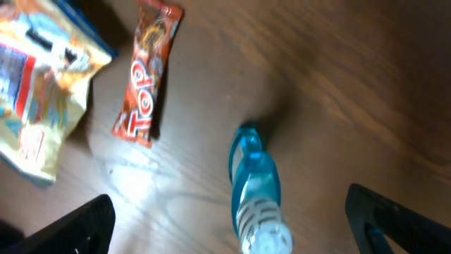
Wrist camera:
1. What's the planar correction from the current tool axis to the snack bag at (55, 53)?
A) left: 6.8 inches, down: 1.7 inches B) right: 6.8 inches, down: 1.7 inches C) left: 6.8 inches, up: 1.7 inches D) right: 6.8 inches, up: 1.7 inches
C)
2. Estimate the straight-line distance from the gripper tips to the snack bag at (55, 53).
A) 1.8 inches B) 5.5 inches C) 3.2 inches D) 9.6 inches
D)
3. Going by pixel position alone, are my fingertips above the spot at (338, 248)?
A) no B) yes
B)
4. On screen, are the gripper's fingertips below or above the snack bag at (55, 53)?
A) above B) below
B)
